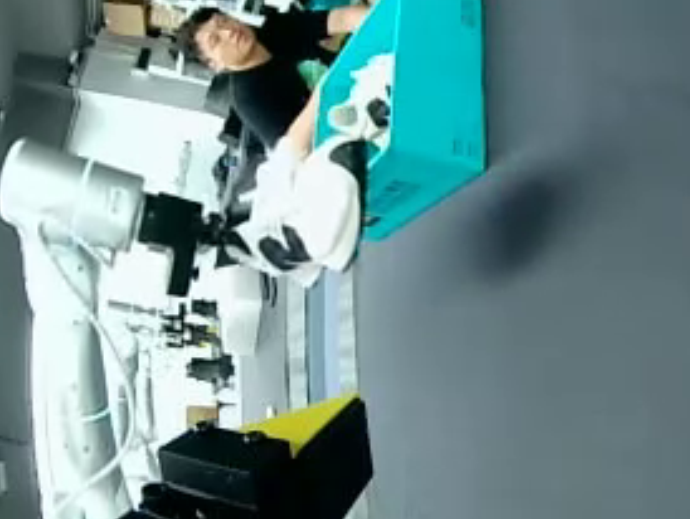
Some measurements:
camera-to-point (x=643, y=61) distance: 0.41 meters.
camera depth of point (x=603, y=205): 0.45 meters.
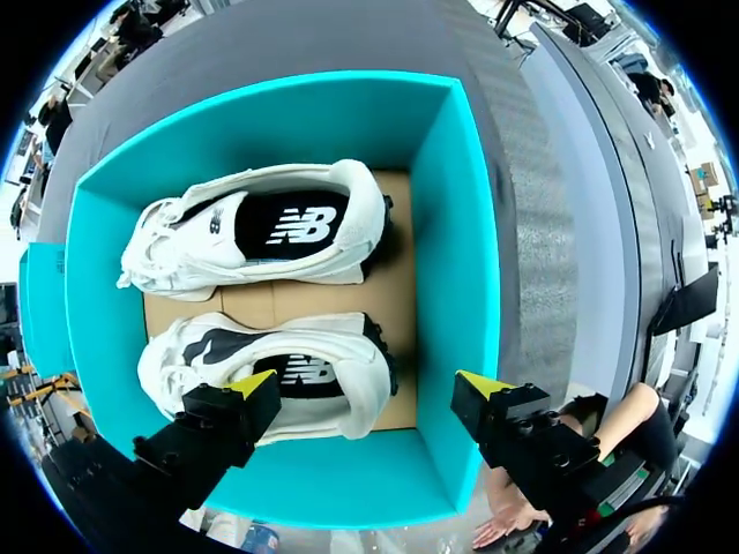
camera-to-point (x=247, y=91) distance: 0.10 meters.
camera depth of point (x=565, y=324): 0.26 meters.
